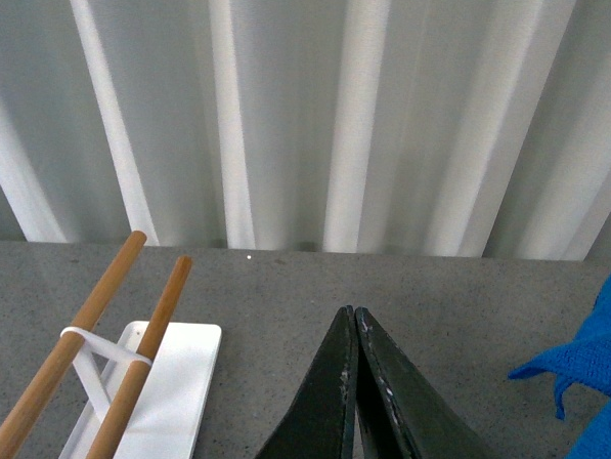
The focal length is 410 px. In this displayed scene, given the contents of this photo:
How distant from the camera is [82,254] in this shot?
0.591 m

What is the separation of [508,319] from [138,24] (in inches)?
21.53

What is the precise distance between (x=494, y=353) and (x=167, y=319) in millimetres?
353

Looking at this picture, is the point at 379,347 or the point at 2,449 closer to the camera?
the point at 379,347

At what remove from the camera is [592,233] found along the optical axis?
0.576 m

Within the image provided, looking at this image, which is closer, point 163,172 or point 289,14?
point 289,14

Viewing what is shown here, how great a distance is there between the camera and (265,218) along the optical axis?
57.7 centimetres

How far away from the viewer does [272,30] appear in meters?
0.438

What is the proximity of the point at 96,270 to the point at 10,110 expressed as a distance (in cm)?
22.1

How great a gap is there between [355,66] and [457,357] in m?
0.343

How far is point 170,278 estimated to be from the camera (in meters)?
0.372

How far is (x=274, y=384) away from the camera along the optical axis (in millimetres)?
409

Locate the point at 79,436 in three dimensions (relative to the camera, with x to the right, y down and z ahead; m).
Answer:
(-0.199, 0.182, 0.354)

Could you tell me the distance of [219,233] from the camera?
0.645 m

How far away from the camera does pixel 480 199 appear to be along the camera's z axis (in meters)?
0.545

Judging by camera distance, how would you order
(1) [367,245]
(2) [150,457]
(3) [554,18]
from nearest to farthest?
(2) [150,457] < (3) [554,18] < (1) [367,245]

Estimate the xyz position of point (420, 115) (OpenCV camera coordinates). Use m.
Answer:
(0.145, -0.144, 0.516)

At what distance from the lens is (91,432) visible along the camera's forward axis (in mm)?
360

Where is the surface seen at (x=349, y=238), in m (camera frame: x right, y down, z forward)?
(0.064, 0.013, 0.594)

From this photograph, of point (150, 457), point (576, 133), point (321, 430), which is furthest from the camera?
point (576, 133)

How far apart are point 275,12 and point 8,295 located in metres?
0.469

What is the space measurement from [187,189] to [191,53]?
0.596 feet

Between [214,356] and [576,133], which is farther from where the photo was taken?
[576,133]
